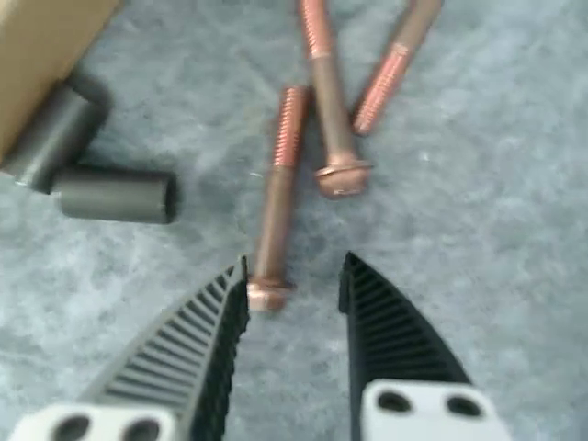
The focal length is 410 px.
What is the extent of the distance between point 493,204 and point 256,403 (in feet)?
0.353

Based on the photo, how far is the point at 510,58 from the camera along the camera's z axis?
0.454 feet

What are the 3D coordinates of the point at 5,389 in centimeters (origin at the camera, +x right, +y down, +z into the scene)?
(-10.3, 5.9, 14.8)

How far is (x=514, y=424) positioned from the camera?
14.6cm

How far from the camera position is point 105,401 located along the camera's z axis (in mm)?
79

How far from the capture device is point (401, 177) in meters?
0.141

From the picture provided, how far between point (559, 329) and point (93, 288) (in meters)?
0.163

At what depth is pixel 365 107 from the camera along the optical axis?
0.437 feet

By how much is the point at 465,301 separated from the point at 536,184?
0.046 metres

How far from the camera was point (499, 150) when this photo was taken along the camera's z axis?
0.459 feet

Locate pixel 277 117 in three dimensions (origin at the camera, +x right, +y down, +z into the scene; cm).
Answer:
(-0.5, -3.6, 14.0)

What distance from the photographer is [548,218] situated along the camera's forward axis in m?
0.141

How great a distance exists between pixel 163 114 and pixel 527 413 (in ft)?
0.537

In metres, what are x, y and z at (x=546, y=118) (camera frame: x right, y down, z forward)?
(0.084, -0.035, 0.139)

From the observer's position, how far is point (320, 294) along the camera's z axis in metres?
0.144

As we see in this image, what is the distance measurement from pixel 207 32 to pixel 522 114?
109 millimetres

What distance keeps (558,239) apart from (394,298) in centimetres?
7.3

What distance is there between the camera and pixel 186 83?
14.1 centimetres
